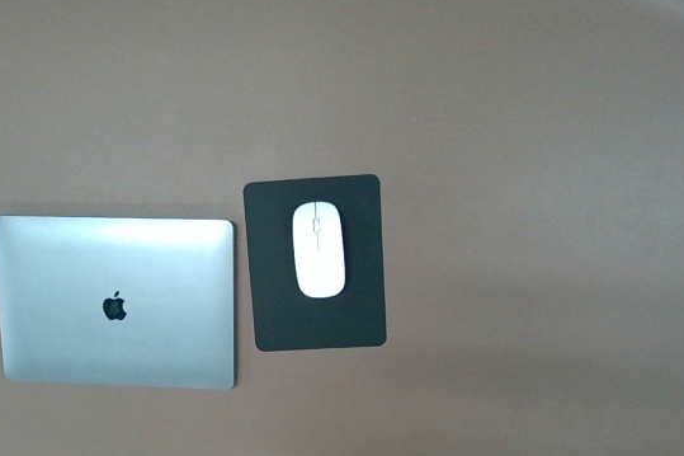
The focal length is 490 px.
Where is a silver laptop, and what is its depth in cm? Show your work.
Location: (109, 300)
Edge pixels: (112, 383), (115, 218)
Size in pixels = sqrt((115 - 112)**2 + (383 - 218)**2) = 165 px
True size ~ 21.0 cm
Depth = focal length * true size / size in pixels = 490 * 21.0 / 165 = 62.4 cm
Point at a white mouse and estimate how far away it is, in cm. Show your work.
Location: (316, 220)
Edge pixels: (315, 202), (322, 298)
Size in pixels = sqrt((322 - 315)**2 + (298 - 202)**2) = 96 px
True size ~ 11.3 cm
Depth = focal length * true size / size in pixels = 490 * 11.3 / 96 = 57.7 cm
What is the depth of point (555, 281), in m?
0.593
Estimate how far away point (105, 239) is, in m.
0.601
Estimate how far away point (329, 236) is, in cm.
57.5
